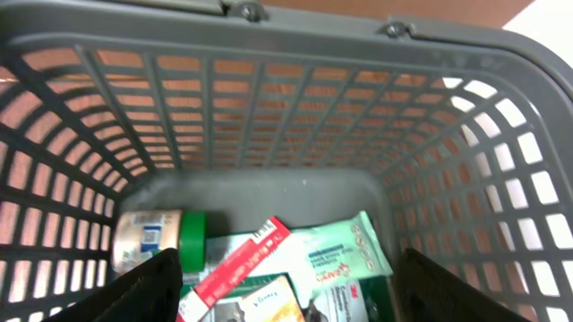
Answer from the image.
If the image were rotated 180 degrees, which side would the green lid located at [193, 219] be on, left or right?
Answer: right
Camera's-eye view: which sideways move, right or left, would risk hitting the green lid?
Answer: left
